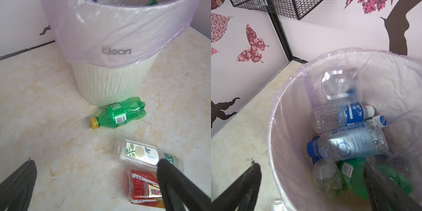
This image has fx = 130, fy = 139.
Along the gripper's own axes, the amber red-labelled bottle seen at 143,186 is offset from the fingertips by 10.0 cm right, 19.3 cm down and 9.8 cm forward.
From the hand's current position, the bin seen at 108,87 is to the right.
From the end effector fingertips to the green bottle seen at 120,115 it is 26.3 cm.
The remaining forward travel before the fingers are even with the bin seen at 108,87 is 22.5 cm.
